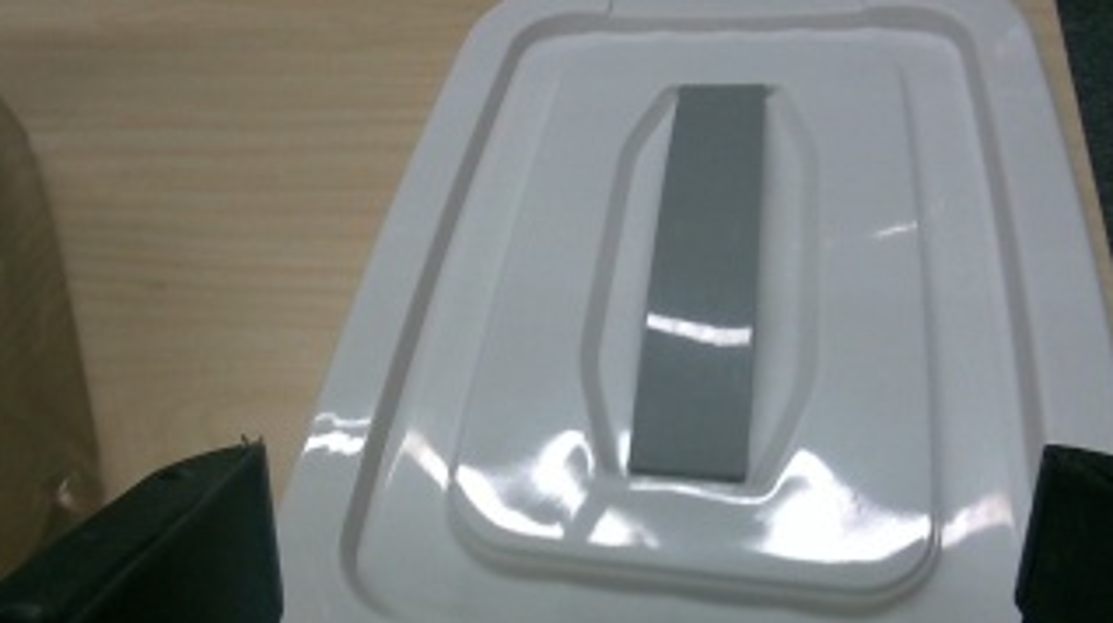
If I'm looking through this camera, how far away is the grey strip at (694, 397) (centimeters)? 16.6
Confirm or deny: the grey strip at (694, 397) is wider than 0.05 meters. no
